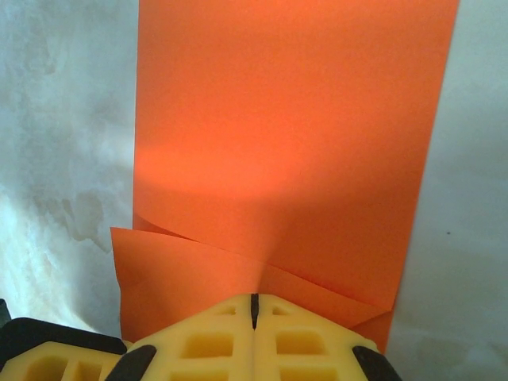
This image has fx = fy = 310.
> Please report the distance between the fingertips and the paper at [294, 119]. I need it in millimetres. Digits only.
57
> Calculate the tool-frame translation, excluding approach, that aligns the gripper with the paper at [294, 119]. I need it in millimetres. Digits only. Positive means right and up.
(10, 54)
